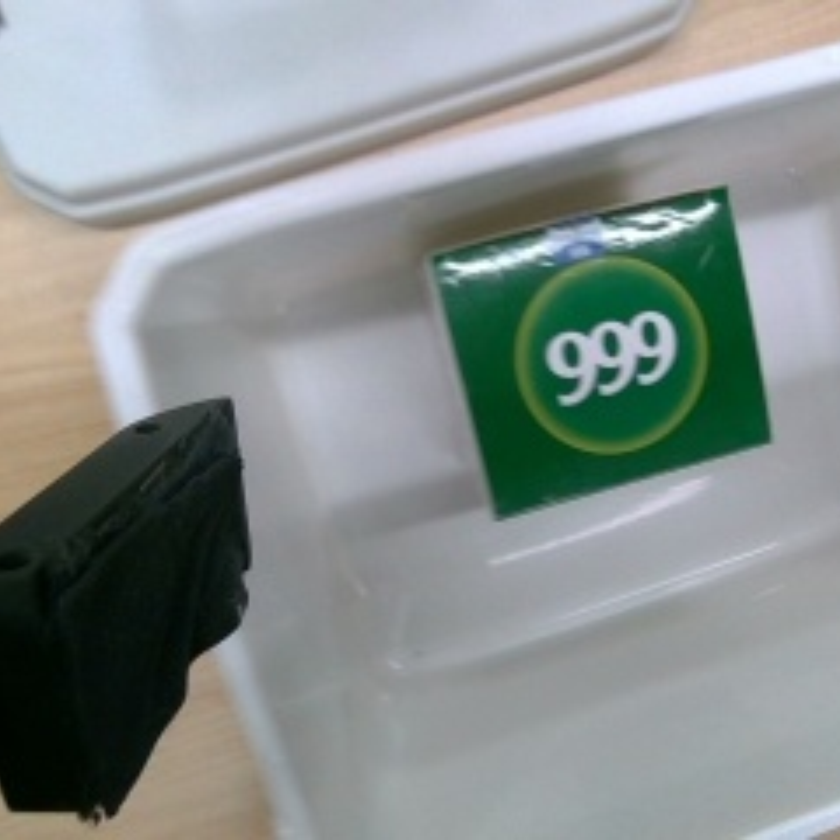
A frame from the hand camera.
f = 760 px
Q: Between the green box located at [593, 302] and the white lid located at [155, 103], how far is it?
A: 15.2 cm
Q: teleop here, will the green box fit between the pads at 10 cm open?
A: yes
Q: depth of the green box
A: 20.8 cm
